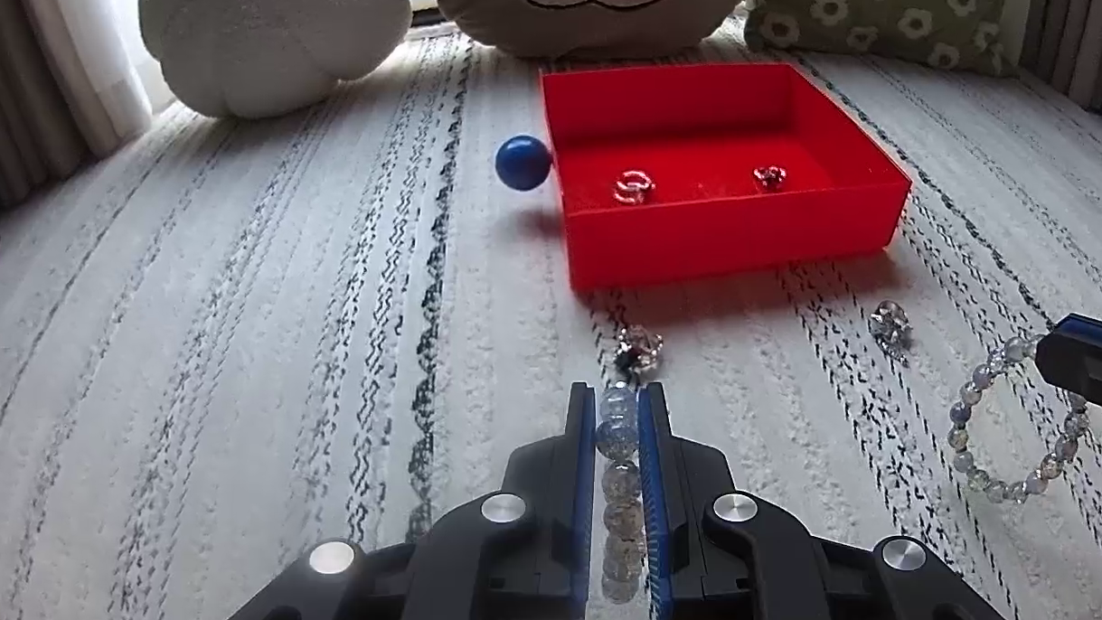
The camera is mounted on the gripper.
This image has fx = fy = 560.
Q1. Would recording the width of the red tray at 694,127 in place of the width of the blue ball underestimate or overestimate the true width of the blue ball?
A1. Overestimate

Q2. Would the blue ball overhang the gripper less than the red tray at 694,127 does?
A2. Yes

